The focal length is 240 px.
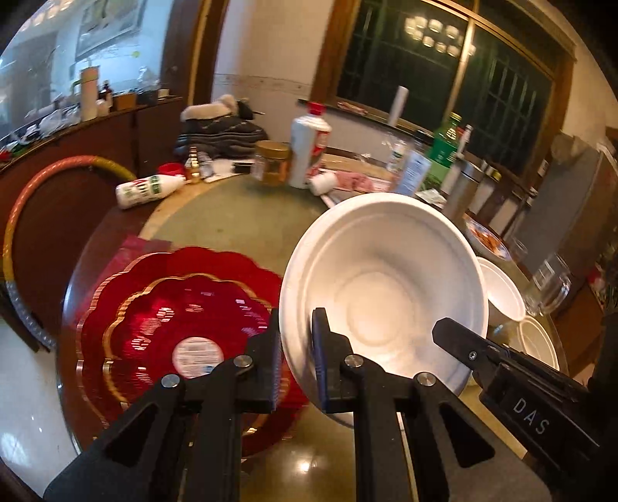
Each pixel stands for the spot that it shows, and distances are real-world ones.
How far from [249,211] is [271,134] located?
1435mm

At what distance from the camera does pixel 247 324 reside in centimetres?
21.4

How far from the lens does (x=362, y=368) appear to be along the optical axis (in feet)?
0.240

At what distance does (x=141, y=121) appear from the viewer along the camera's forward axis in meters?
0.911

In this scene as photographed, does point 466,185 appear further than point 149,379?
Yes

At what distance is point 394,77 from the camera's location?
1255 mm

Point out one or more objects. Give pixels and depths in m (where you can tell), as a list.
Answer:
- hoop [23,220]
- glass [550,282]
- white liquor bottle [309,151]: 0.445 m
- honey jar [272,162]: 0.444 m
- large white foam bowl [382,286]: 0.157 m

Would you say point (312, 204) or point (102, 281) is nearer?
point (102, 281)

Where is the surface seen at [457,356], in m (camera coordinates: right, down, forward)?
(0.091, 0.059, 0.105)

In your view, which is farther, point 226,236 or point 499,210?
point 499,210

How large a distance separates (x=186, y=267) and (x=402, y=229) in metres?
0.200

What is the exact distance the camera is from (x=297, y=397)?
14.8 centimetres

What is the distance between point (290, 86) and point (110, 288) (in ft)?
5.600

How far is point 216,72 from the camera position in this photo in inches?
55.35

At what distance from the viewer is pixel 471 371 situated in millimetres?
102

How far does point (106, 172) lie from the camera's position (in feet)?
2.551

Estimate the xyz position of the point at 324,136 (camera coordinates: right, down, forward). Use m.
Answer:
(0.054, -0.233, 0.436)

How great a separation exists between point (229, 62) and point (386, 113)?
124.0cm
